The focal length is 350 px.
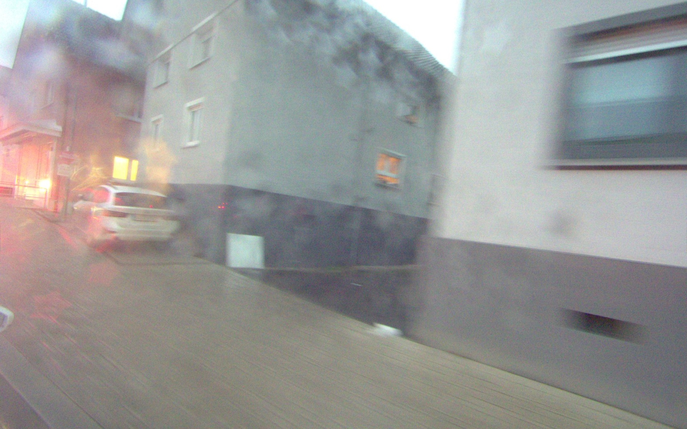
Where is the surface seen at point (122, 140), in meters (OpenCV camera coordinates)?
(-11.29, -4.10, 17.93)

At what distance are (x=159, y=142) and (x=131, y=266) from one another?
6.74 m

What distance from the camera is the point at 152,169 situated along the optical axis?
1237 centimetres

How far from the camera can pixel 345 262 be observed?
11.3m

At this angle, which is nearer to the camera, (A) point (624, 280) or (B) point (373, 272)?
(A) point (624, 280)

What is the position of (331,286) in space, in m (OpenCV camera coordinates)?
(-0.40, 1.81, 10.70)

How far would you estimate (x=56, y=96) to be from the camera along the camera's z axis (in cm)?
1643

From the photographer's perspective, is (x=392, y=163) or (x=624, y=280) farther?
(x=392, y=163)

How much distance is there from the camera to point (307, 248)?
10.2 meters

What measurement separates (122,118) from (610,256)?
816 inches

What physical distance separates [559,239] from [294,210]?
7267 millimetres

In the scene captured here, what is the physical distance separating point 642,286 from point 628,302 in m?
0.17

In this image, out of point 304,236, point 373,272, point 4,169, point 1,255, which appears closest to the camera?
point 1,255

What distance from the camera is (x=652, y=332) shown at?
3031 millimetres

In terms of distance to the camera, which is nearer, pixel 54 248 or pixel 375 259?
pixel 54 248

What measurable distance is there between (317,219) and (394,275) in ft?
9.52

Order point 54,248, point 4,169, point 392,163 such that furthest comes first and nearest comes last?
point 4,169 > point 392,163 > point 54,248

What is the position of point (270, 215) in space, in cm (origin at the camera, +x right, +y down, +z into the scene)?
(-196, -22, 930)

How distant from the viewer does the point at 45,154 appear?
1802cm

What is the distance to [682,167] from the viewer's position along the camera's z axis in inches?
119

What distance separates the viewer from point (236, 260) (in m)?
8.48

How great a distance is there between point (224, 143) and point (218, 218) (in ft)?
5.74

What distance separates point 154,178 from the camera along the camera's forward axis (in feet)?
39.9
